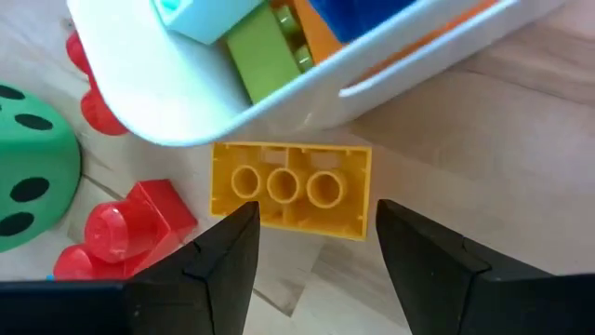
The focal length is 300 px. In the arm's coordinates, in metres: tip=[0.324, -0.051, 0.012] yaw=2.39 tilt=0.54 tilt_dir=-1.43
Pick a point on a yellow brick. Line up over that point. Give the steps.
Yellow brick: pixel (290, 190)
Where the gripper would land: (325, 216)
Gap right in the image ≈ -0.015 m
Gap up in the image ≈ 0.010 m
Image right, in the arm's axes = (cos(yaw), sin(yaw)) = (cos(2.39), sin(2.39)) = (-0.731, 0.683)
Image up, in the arm's axes = (-sin(yaw), cos(yaw)) = (-0.683, -0.731)
Move = gap right · image right + gap up · image up = -0.015 · (-0.731, 0.683) + 0.010 · (-0.683, -0.731) = (0.004, -0.018) m
New position = tip + move = (0.324, -0.051) + (0.004, -0.018) = (0.328, -0.069) m
Distance to move = √(0.004² + (-0.018)²) = 0.018 m
Lined up to begin with (within 0.02 m)? 0.018 < 0.02, so yes
